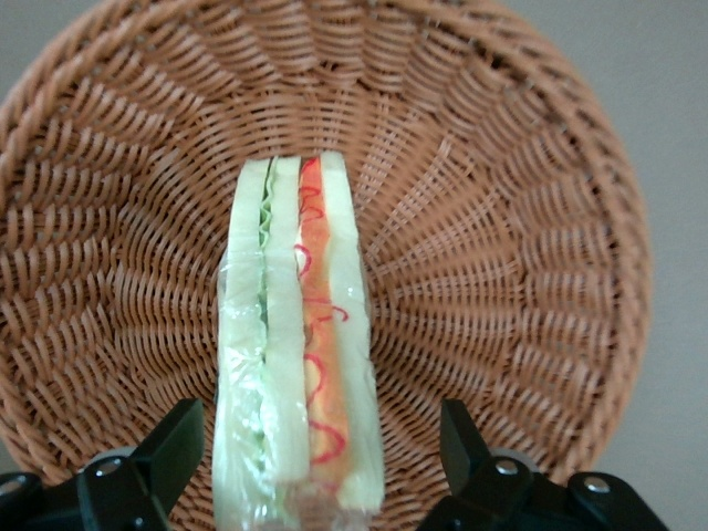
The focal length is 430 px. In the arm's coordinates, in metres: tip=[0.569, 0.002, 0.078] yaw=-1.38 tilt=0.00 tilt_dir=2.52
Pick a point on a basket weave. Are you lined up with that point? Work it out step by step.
Basket weave: pixel (498, 220)
Going straight down, the gripper lands at: (325, 408)
Error right in the image: about 0.085 m
Error up in the image: about 0.066 m
Image right, in the arm's axes = (cos(yaw), sin(yaw)) = (cos(-1.38), sin(-1.38)) = (0.190, -0.982)
Image up, in the arm's axes = (-sin(yaw), cos(yaw)) = (0.982, 0.190)
Move = error right * image right + error up * image up = 0.085 * (0.190, -0.982) + 0.066 * (0.982, 0.190) = (0.081, -0.071) m
New position = tip + move = (0.569, 0.002) + (0.081, -0.071) = (0.650, -0.069) m
Distance to move = sqrt(0.081^2 + (-0.071)^2) = 0.108 m
Lined up (within 0.02 m)? 0.108 >= 0.02, so no
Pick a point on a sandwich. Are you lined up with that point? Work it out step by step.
Sandwich: pixel (298, 355)
Going straight down, the gripper lands at: (325, 408)
Error right in the image: about -0.006 m
Error up in the image: about 0.030 m
Image right, in the arm's axes = (cos(yaw), sin(yaw)) = (cos(-1.38), sin(-1.38)) = (0.190, -0.982)
Image up, in the arm's axes = (-sin(yaw), cos(yaw)) = (0.982, 0.190)
Move = error right * image right + error up * image up = -0.006 * (0.190, -0.982) + 0.030 * (0.982, 0.190) = (0.028, 0.012) m
New position = tip + move = (0.569, 0.002) + (0.028, 0.012) = (0.597, 0.014) m
Distance to move = sqrt(0.028^2 + 0.012^2) = 0.030 m
Lined up (within 0.02 m)? 0.030 >= 0.02, so no
